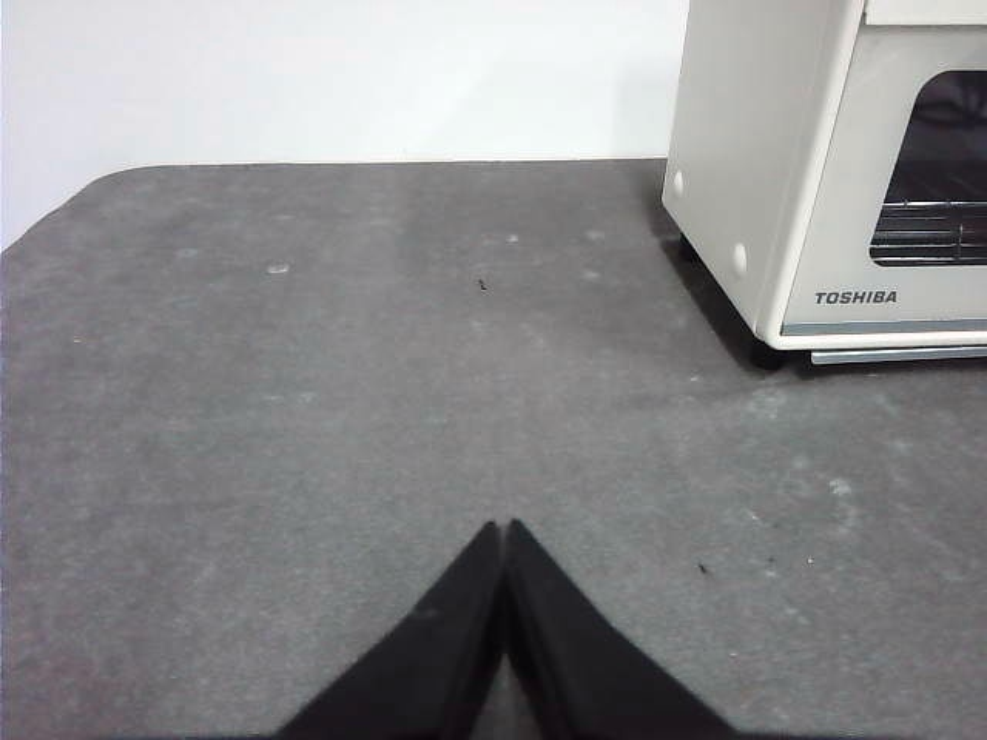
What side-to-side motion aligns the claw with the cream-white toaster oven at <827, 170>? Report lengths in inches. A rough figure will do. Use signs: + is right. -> +6
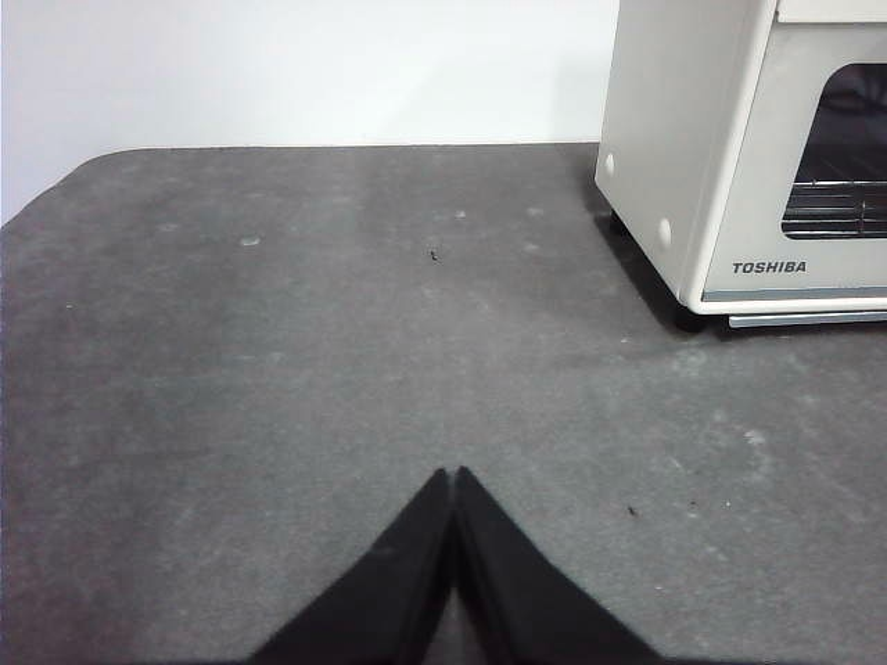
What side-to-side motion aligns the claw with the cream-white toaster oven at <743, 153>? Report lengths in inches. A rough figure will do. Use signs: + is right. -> +6
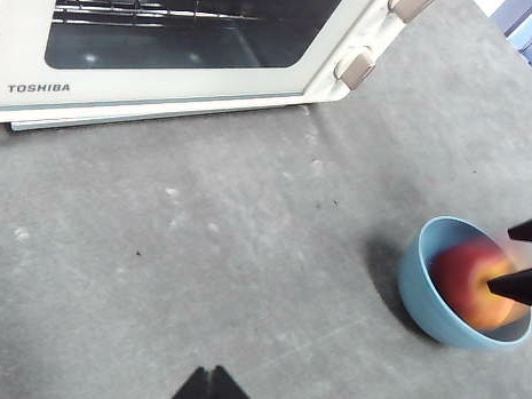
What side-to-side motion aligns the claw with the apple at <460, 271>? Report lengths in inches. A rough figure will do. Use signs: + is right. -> +8
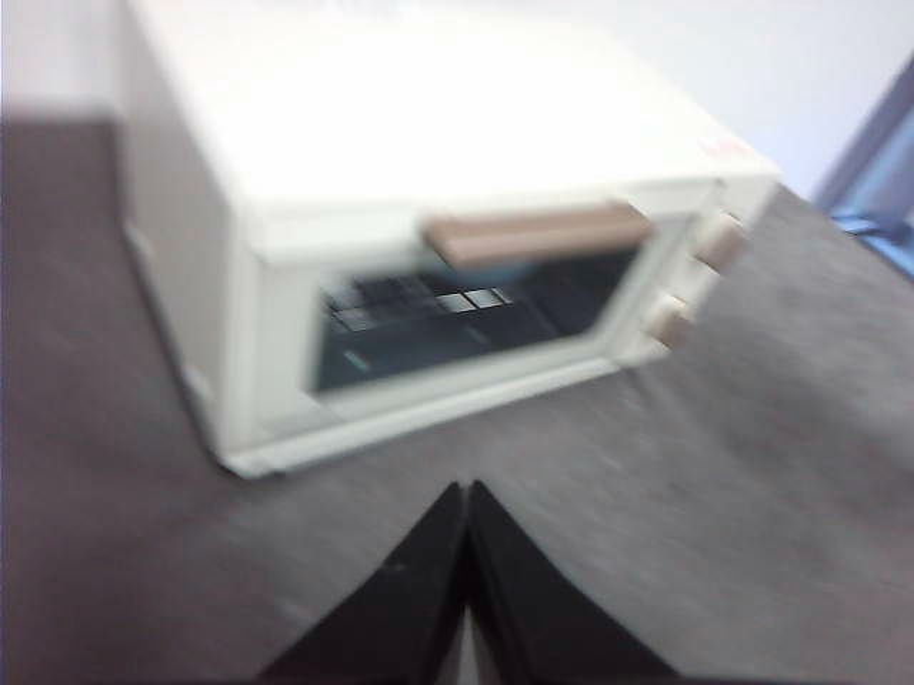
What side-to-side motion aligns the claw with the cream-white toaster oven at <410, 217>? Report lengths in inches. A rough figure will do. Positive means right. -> -1
